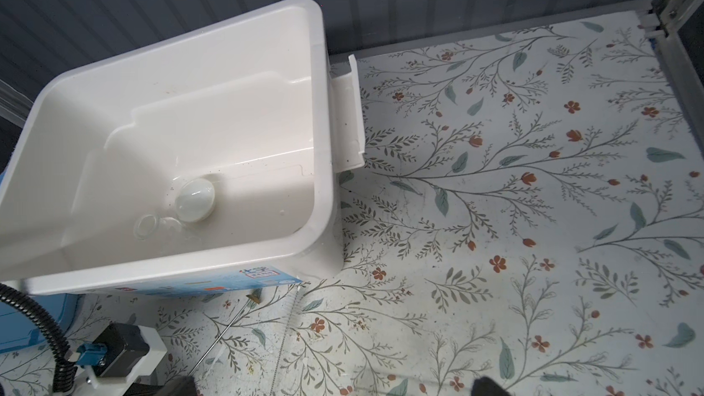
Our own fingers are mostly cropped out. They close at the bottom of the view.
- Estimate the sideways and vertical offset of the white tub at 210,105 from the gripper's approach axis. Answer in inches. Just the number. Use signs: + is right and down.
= [-5.8, -2.4]
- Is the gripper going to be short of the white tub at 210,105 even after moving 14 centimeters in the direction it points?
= yes
